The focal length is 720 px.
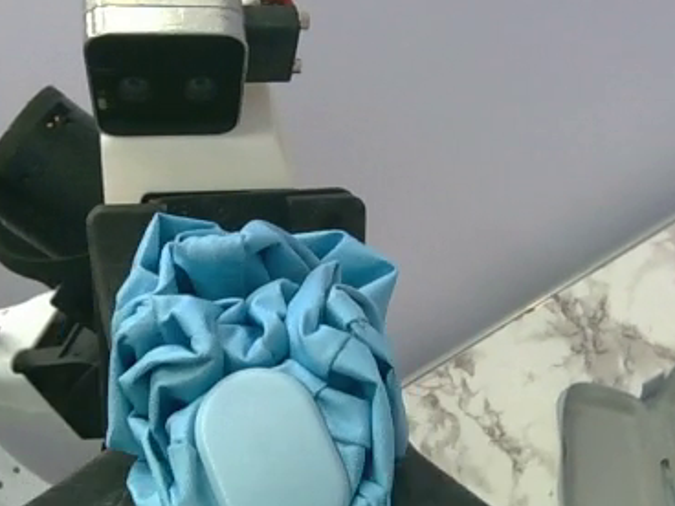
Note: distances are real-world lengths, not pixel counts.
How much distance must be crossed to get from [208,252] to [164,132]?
0.337 feet

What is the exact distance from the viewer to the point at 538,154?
0.770 meters

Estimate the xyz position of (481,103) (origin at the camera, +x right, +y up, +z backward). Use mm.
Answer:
(142, 147, -736)

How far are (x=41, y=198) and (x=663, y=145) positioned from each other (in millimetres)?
701

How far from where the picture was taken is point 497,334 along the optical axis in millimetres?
786

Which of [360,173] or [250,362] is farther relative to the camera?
[360,173]

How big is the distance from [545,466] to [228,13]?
54.2 cm

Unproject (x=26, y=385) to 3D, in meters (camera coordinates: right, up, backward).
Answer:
(-0.152, -0.065, -0.341)

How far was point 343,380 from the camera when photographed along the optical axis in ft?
0.343

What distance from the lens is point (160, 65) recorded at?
0.191 meters

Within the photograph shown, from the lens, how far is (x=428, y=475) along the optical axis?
0.095 metres

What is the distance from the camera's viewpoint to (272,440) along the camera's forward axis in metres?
0.095

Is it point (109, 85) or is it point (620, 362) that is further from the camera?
point (620, 362)

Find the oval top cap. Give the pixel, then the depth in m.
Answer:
(272, 464), 0.093 m

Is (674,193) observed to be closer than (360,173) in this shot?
No

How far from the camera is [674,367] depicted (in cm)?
59.0

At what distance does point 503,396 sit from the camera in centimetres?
71.3

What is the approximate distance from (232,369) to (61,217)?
186 millimetres

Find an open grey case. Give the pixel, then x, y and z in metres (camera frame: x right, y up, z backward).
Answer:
(666, 455), at (0.261, -0.161, -0.569)
